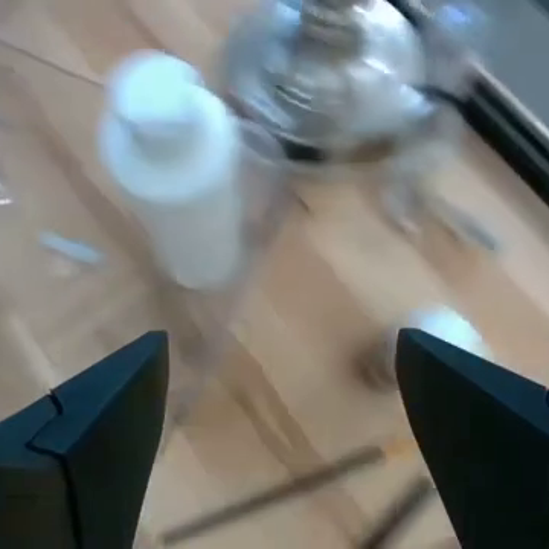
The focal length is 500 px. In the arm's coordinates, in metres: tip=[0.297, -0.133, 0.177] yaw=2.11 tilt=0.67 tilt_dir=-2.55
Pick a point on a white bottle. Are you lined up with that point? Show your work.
White bottle: at (170, 165)
Where the gripper would land if it went straight down: (278, 401)
Offset right in the picture: about -0.039 m
Offset up in the picture: about 0.070 m
Picture right, in the arm's axes = (cos(yaw), sin(yaw)) = (cos(2.11), sin(2.11)) = (-0.513, 0.858)
Picture up, in the arm's axes = (-sin(yaw), cos(yaw)) = (-0.858, -0.513)
Move = offset right * picture right + offset up * picture up = -0.039 * (-0.513, 0.858) + 0.070 * (-0.858, -0.513) = (-0.040, -0.069) m
New position = tip + move = (0.297, -0.133) + (-0.040, -0.069) = (0.257, -0.202) m
Length of the move = sqrt((-0.040)^2 + (-0.069)^2) = 0.080 m
Lined up (within 0.02 m)? 0.080 >= 0.02, so no
